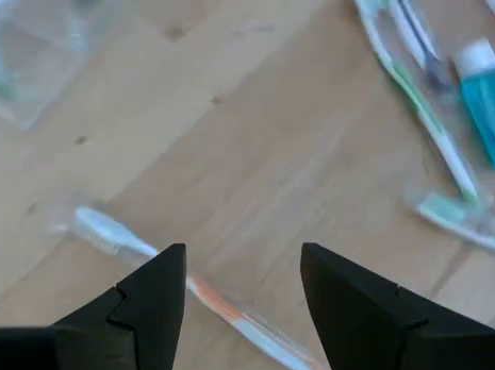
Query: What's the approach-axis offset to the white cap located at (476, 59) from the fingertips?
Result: 15.9 centimetres
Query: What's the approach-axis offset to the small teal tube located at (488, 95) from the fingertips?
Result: 14.8 centimetres
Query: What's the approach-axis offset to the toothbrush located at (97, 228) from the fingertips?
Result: 7.0 centimetres
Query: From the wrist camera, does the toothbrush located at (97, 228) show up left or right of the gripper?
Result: Left
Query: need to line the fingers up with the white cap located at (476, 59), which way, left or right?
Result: Right
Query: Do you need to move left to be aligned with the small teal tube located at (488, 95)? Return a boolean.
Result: False
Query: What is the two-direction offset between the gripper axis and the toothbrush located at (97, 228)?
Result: Left: 7.0 centimetres; down: 2.4 centimetres
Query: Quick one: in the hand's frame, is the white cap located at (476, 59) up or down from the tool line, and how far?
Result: Up: 6.3 centimetres
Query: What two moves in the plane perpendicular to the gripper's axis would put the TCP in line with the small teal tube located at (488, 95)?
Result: Right: 18.0 centimetres; up: 4.0 centimetres
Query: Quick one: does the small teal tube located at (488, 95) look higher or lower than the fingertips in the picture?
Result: Higher
